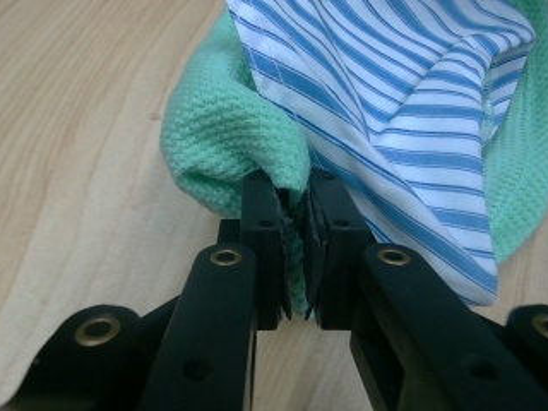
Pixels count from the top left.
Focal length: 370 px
Of point 81,211 and point 310,242, is the latter farther from the camera?
Answer: nope
How much more distant than point 401,196 is point 17,173, in m? Roughly is fine.
Answer: My estimate is 0.04 m.
Which is closer to where the photo was taken from, point 149,202 or point 233,142?
Answer: Point 233,142, it seems.
